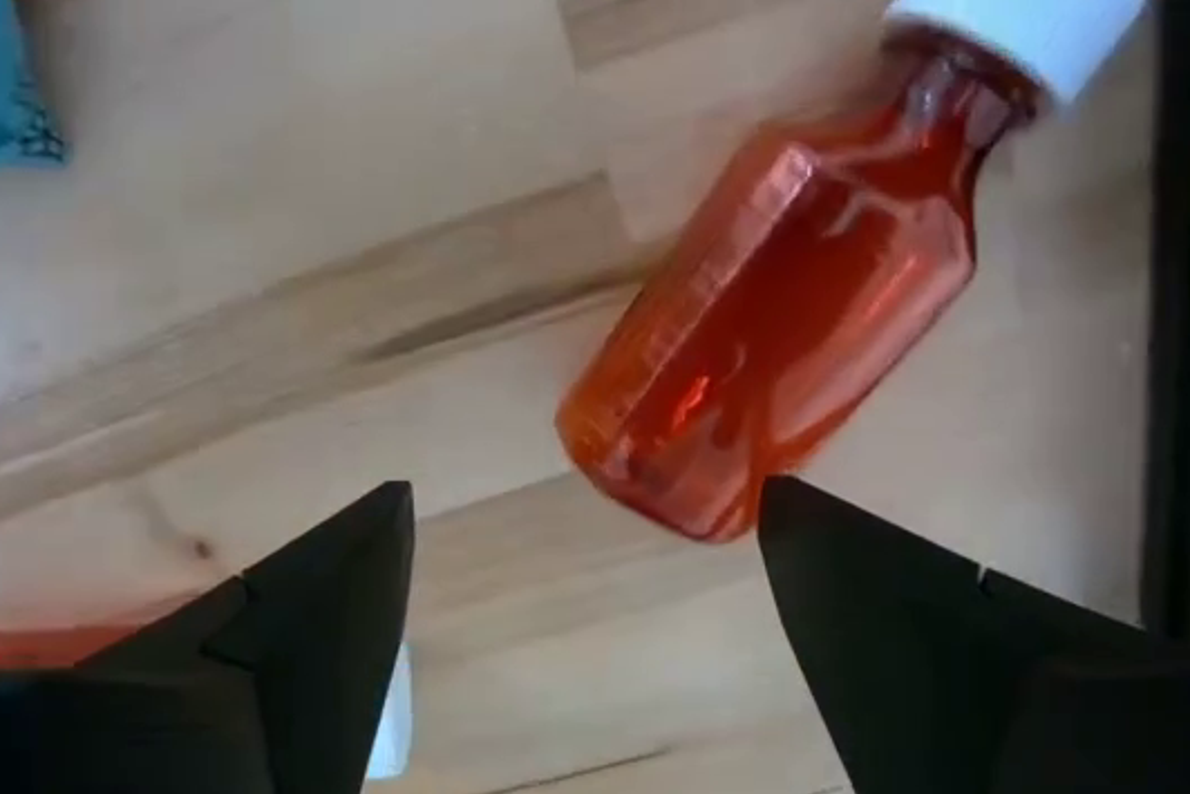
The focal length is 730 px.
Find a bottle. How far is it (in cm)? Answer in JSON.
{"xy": [815, 269], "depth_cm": 11.5}
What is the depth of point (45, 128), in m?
0.122
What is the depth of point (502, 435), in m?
0.154
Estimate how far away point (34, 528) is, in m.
0.164
